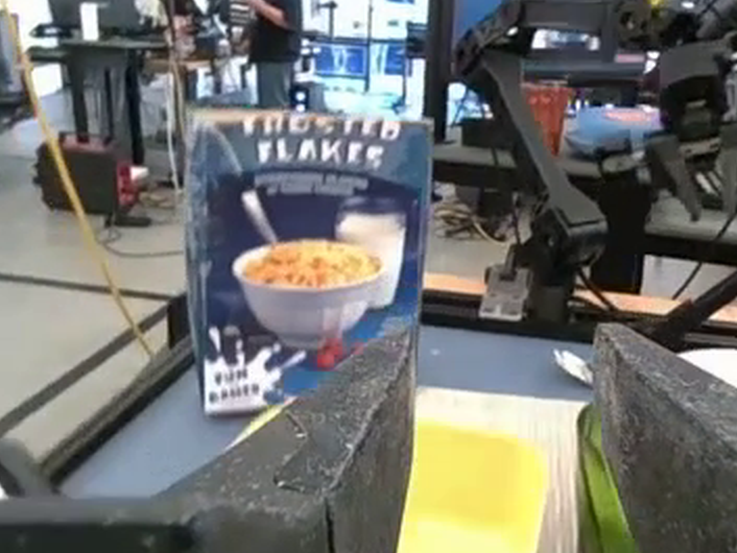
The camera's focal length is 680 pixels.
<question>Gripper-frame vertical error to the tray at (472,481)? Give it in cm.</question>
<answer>down: 27.1</answer>
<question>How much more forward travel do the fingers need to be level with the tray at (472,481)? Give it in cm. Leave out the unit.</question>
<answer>29.3</answer>
